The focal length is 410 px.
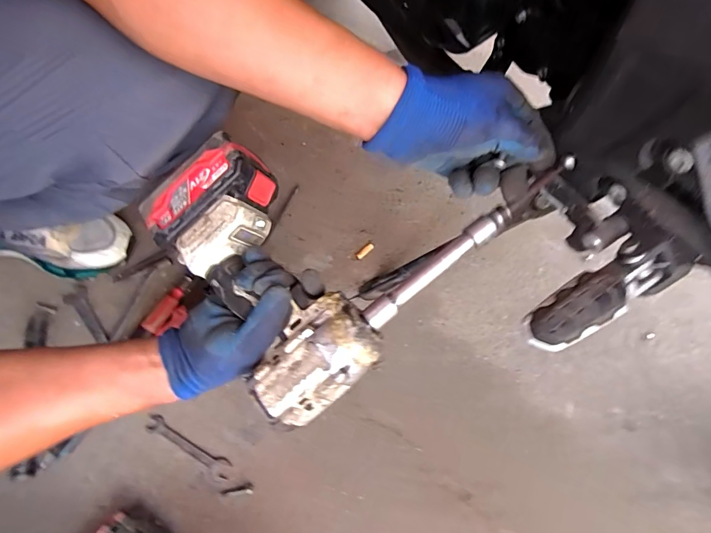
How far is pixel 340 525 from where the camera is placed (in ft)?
1.509

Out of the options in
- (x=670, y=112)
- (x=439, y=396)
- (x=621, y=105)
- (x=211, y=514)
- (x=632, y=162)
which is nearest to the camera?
(x=670, y=112)

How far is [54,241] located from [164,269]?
12.5 centimetres

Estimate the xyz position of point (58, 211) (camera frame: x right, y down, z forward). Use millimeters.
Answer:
(-320, -59, 443)

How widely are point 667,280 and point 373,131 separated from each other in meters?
0.245

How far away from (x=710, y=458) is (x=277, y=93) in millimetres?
637

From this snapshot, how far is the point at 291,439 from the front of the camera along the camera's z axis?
1.608ft

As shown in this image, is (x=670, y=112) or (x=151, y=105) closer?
(x=670, y=112)

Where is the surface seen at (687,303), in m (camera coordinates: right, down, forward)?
(0.473, 0.052, 0.585)

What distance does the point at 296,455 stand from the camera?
0.484 meters

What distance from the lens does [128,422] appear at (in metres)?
0.474

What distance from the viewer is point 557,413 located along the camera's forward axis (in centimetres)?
52.0

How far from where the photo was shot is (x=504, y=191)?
0.332 metres

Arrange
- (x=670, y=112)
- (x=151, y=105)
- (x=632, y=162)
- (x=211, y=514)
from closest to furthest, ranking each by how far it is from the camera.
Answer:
(x=670, y=112), (x=632, y=162), (x=151, y=105), (x=211, y=514)

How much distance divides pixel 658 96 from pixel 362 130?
0.175m

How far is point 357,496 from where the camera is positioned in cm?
47.2

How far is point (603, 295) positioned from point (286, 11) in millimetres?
298

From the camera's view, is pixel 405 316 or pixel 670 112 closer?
pixel 670 112

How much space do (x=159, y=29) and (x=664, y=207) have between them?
14.23 inches

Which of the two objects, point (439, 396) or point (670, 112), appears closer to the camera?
point (670, 112)

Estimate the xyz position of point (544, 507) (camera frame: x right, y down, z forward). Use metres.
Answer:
(0.217, 0.276, 0.470)

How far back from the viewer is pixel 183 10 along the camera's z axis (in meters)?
0.256

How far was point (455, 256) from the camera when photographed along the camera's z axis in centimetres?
32.9
